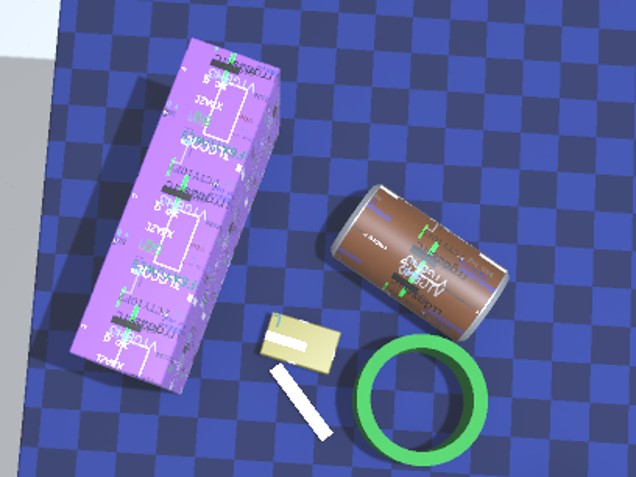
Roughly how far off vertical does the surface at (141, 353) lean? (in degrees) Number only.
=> 90
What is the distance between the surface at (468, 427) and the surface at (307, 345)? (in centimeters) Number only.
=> 13.5
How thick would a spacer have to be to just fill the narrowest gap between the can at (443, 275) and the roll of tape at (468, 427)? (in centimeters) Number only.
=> 0.4
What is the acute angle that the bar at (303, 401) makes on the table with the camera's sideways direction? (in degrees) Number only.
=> 53
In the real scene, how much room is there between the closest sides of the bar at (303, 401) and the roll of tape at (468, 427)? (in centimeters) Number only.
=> 2.0
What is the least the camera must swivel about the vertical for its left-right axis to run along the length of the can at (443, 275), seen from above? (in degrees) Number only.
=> 35
